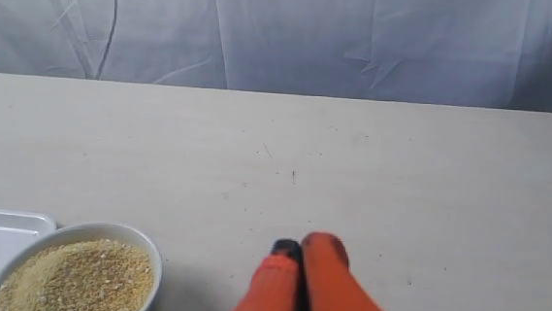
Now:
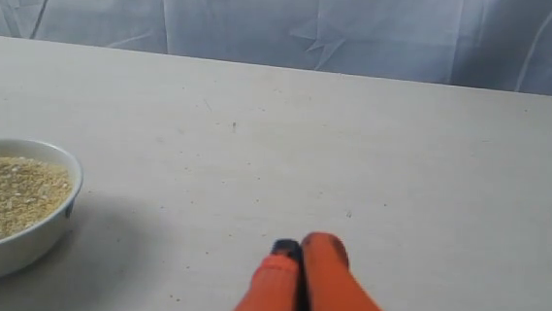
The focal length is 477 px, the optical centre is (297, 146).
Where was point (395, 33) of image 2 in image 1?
[452, 52]
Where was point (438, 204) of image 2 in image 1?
[499, 266]
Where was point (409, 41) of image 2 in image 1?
[468, 59]
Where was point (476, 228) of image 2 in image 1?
[538, 296]
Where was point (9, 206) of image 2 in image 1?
[101, 295]
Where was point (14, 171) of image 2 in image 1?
[102, 257]
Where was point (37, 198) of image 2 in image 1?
[124, 283]
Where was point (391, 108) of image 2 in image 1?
[449, 145]
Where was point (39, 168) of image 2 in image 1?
[123, 252]
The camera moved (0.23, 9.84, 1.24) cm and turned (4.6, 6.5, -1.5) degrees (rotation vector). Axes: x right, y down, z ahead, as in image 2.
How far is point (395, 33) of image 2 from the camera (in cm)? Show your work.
Same point in image 1: (452, 52)
Lens distortion: small
With the camera's turn undone = (452, 52) rotated by (-4.6, -6.5, 1.5) degrees = (394, 97)
Parallax in y = 97 - 33 = 64 px
Pixels from centre = 97 - 146 = -49 px
Depth = (focal length · move down - pixels from centre · move ahead) / parallax = (477 · 9.84 - (-49) · 1.24) / 64 = (4693.68 - (-60.76)) / 64 = 4754.44 / 64 = 74.3 cm
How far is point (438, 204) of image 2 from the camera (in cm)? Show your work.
Same point in image 1: (499, 266)
Lens distortion: small
With the camera's turn undone = (499, 266) rotated by (-4.6, -6.5, 1.5) degrees = (438, 306)
Parallax in y = 306 - 204 = 102 px
Pixels from centre = 306 - 146 = 160 px
Depth = (focal length · move down - pixels from centre · move ahead) / parallax = (477 · 9.84 - 160 · 1.24) / 102 = (4693.68 - 198.4) / 102 = 4495.28 / 102 = 44.1 cm
